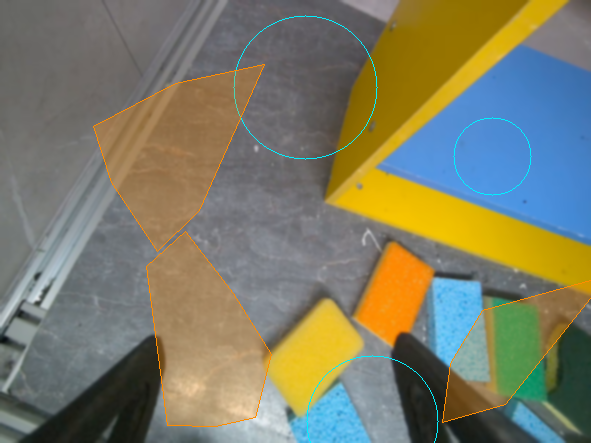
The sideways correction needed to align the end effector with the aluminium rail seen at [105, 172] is 25 cm to the left.
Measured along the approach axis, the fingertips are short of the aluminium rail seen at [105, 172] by 28 cm.
